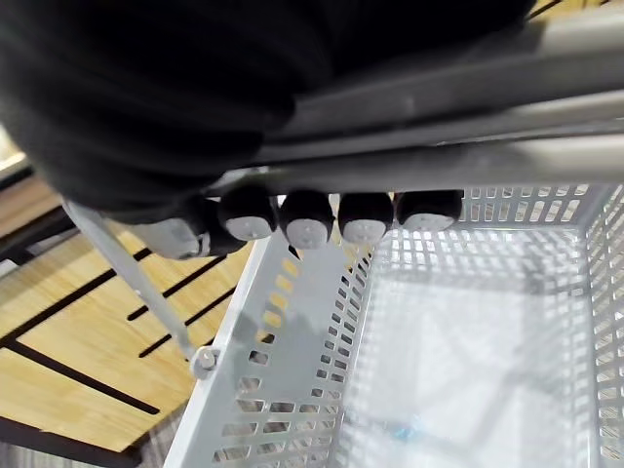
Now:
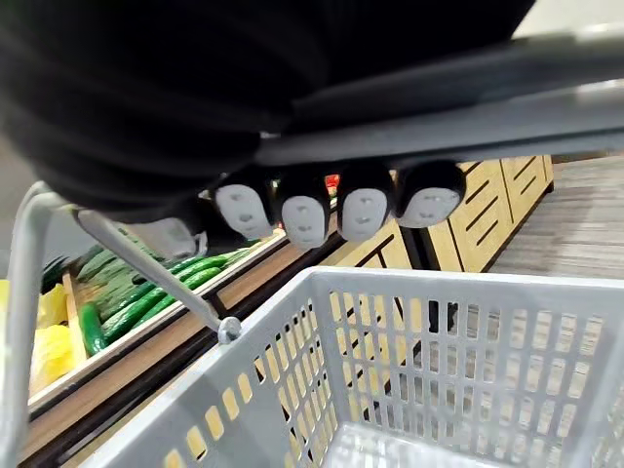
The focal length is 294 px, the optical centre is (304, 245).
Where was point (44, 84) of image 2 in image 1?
on the gripper
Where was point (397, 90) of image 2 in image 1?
on the gripper
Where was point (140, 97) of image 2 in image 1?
on the gripper
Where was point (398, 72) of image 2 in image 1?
on the gripper
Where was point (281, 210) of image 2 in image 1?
on the gripper
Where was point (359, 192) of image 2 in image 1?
moved
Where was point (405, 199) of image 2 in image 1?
on the gripper
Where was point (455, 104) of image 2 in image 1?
on the gripper
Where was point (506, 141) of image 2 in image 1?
on the gripper
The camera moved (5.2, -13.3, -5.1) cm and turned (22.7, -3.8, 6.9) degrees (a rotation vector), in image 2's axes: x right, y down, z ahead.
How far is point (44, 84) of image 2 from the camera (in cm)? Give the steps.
Match in image 1: it moves with the camera, so can't triangulate
Depth ≈ 4.4 cm
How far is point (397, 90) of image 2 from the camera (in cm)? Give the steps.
Match in image 1: it moves with the camera, so can't triangulate
Depth ≈ 6.0 cm
